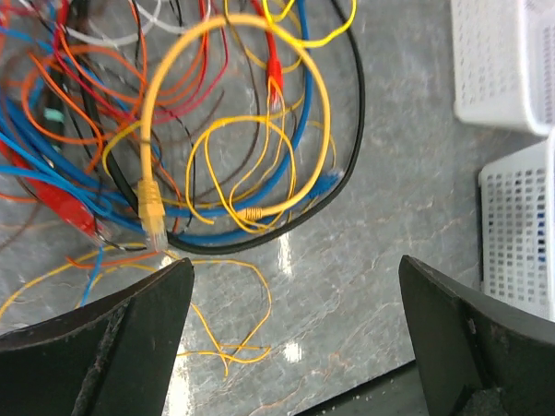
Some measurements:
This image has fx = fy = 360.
1. Tell me whether the white basket at (520, 50) needs to go down or up in the image to reach the yellow plug at (151, 209).
Down.
2. Find the yellow plug at (151, 209) in the image. Is the white basket at (520, 50) to the right or left of it?
Right.
3. With respect to the camera, is the yellow plug at (151, 209) moved farther or closer when it's brought to the white basket at (520, 50)?
Farther.
